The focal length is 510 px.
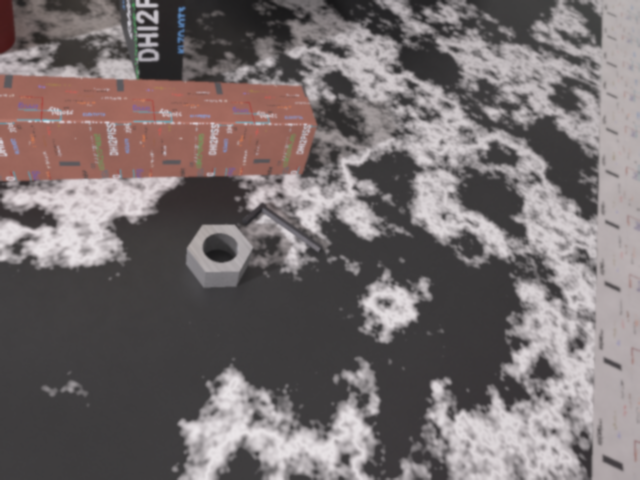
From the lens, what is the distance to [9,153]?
0.286 meters

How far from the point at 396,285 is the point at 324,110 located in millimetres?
163

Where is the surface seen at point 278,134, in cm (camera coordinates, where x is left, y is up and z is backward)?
(2.6, 6.7, -32.5)

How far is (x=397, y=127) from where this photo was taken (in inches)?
16.57

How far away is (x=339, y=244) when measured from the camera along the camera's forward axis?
33.6 cm

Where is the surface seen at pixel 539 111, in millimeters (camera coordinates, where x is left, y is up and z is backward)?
(-208, 122, -487)

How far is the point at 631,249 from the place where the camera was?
1.659 m

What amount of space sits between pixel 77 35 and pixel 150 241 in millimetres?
200

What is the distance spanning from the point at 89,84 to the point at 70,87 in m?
0.010

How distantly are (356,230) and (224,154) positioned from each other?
10.0cm

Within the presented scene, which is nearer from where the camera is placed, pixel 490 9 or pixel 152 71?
pixel 152 71

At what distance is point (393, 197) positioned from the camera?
14.68 inches

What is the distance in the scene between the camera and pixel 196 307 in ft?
0.936

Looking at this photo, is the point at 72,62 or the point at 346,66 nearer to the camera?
the point at 72,62

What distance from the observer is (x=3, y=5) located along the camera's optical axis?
0.339 m

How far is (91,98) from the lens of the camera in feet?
0.959

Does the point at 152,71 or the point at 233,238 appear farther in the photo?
the point at 152,71
